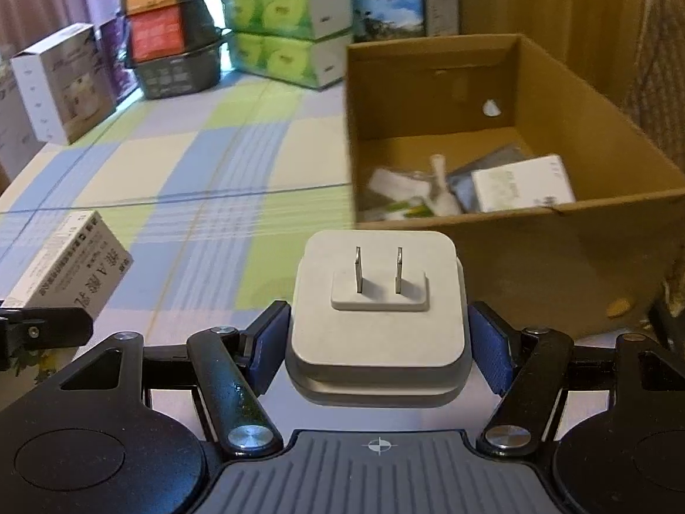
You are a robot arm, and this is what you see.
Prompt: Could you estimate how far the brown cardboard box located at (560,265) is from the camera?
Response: about 0.244 m

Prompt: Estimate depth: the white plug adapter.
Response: about 0.121 m

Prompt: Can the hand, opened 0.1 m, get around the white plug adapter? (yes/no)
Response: yes

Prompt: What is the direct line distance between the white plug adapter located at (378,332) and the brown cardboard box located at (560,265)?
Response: about 0.164 m

